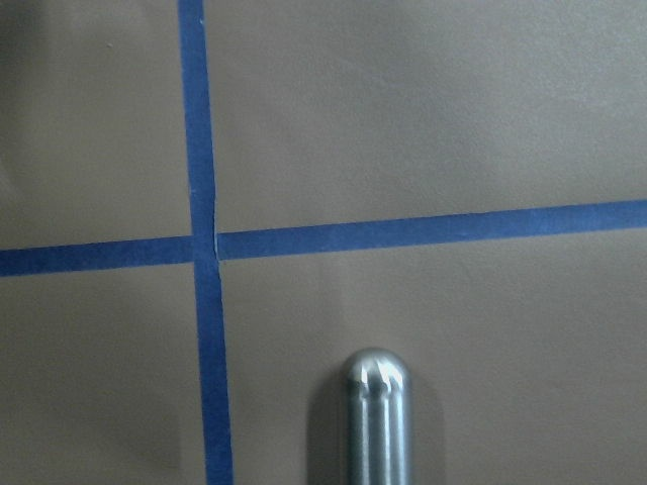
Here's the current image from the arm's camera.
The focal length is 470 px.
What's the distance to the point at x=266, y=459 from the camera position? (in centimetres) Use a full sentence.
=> The camera sees the point at x=266, y=459 at a depth of 16.7 centimetres.
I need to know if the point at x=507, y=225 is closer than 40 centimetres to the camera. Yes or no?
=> yes
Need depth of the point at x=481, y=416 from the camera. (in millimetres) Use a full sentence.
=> The depth of the point at x=481, y=416 is 164 millimetres.
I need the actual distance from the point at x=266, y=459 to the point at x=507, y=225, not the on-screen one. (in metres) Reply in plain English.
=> Straight-line distance, the point at x=266, y=459 to the point at x=507, y=225: 0.119 metres.
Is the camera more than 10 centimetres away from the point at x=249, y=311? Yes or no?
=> yes
